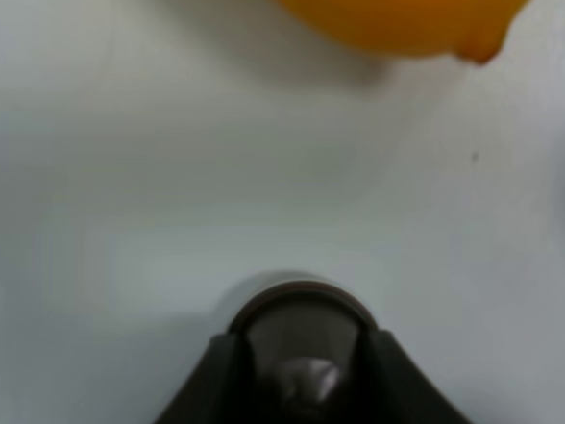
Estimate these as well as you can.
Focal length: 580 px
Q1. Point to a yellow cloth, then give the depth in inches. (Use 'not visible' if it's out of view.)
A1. not visible

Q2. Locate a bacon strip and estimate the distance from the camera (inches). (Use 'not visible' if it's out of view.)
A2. not visible

Q3. At which pixel can you see the orange, and how far away, in inches? (Use 'not visible' if it's out of view.)
A3. [402, 17], 3 in

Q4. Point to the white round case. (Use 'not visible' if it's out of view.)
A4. not visible

